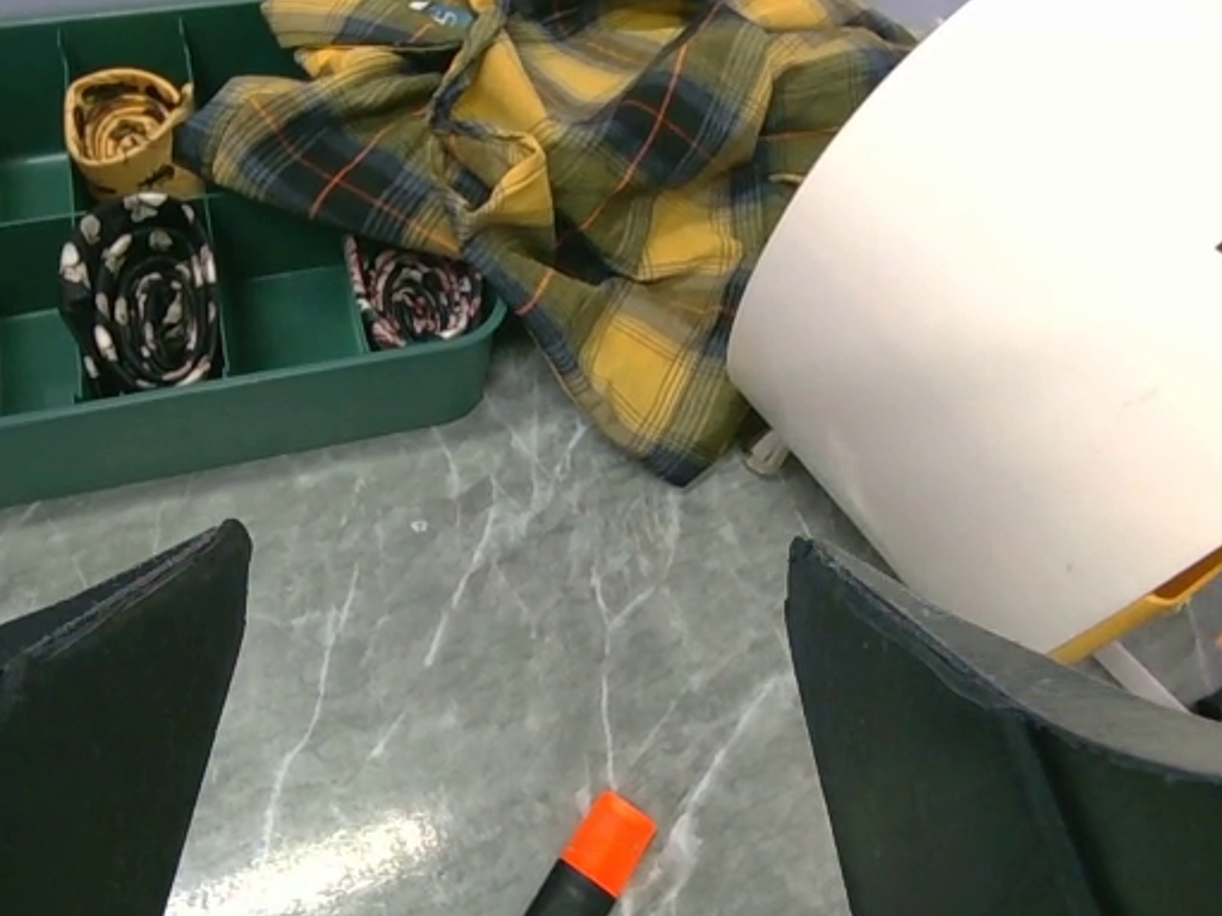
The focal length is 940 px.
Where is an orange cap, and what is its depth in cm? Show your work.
Position in the image: (606, 850)
Endpoints: (588, 877), (635, 807)
Apparent size = sqrt((635 - 588)^2 + (877 - 807)^2) = 84 px
True size ≈ 3.2 cm
Distance = focal length * true size / apparent size = 940 * 3.2 / 84 = 35.8 cm
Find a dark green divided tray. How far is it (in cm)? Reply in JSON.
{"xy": [10, 436], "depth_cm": 36.7}
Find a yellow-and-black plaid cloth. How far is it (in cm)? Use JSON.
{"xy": [584, 113], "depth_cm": 43.7}
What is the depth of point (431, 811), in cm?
38.4
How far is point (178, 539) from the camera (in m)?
0.430
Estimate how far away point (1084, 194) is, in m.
0.262
